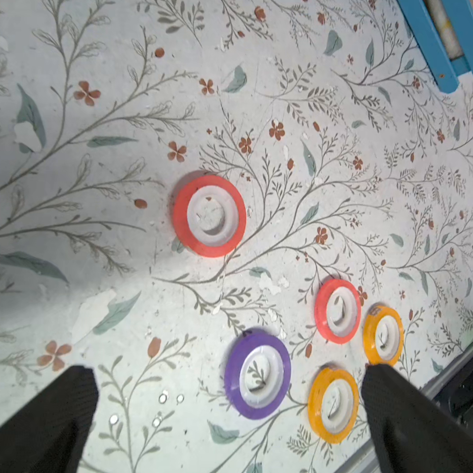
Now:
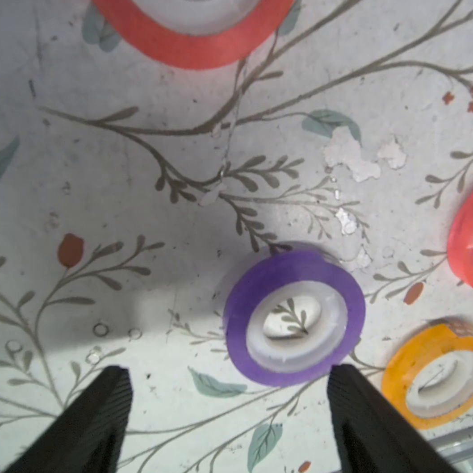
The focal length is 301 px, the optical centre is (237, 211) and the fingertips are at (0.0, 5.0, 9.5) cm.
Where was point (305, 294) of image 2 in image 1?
[261, 356]
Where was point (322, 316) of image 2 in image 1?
[270, 370]
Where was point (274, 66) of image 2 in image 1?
[237, 252]
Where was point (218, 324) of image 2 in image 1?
[222, 384]
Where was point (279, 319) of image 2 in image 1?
[251, 376]
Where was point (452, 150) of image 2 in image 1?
[304, 278]
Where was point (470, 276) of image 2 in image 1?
[329, 335]
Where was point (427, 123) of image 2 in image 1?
[293, 268]
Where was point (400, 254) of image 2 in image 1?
[297, 329]
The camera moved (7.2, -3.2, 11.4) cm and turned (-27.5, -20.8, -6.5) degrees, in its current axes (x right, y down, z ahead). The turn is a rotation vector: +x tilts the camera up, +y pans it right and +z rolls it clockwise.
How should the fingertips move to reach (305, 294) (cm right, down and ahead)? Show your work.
Match in image 1: (261, 356)
Lens distortion: small, but non-square pixels can throw off triangulation
Depth by eye ~ 11.4 cm
Right of the camera = (x - centre x) * depth / focal length = (305 - 237) * 11.4 / 301 = 2.6 cm
Down from the camera = (y - centre y) * depth / focal length = (294 - 211) * 11.4 / 301 = 3.1 cm
From the fingertips = (right, down, depth) - fingertips = (2.6, 3.1, 11.4) - (0.0, 5.0, 9.5) = (2.6, -1.9, 1.9) cm
Between the fingers? no
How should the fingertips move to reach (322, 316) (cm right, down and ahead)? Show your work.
Match in image 1: (270, 370)
Lens distortion: small, but non-square pixels can throw off triangulation
Depth by eye ~ 11.9 cm
Right of the camera ~ 3.4 cm
Down from the camera ~ 3.9 cm
From the fingertips = (right, down, depth) - fingertips = (3.4, 3.9, 11.9) - (0.0, 5.0, 9.5) = (3.4, -1.1, 2.4) cm
Between the fingers? no
